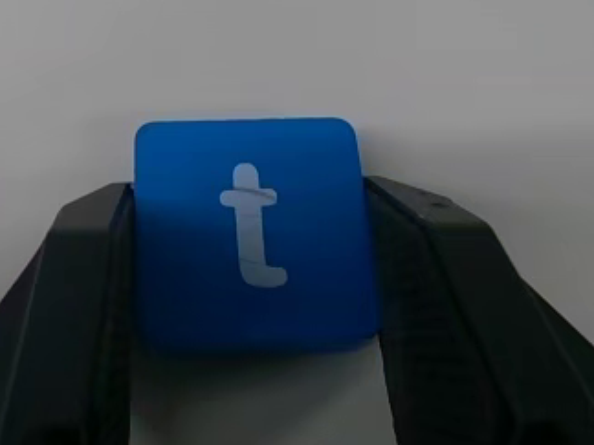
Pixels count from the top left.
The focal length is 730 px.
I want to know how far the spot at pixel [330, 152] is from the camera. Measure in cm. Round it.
10

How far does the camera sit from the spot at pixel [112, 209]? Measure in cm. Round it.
8

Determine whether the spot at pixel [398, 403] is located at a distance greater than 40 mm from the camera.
Yes

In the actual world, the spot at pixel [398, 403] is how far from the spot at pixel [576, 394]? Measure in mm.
24

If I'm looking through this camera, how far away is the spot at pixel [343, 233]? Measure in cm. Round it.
10

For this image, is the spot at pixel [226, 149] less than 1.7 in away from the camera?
No

